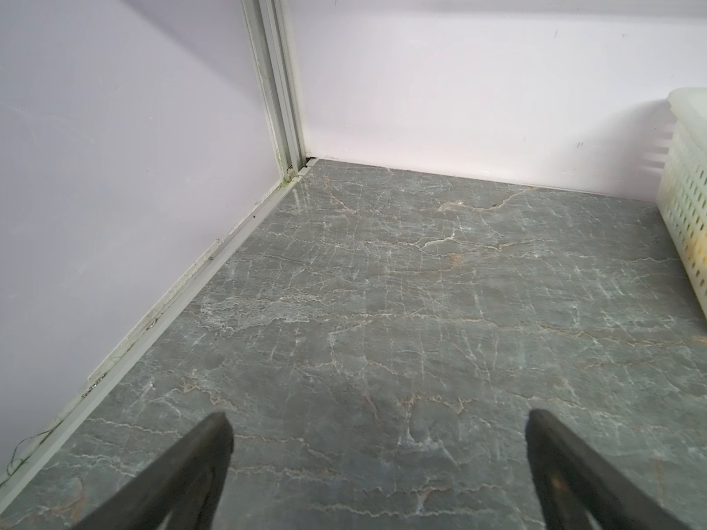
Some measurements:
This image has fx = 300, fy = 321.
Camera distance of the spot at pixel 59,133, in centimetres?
23 cm
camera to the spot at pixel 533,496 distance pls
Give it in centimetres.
8 cm
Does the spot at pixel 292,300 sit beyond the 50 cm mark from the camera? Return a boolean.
False
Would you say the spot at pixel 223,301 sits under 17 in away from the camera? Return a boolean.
True
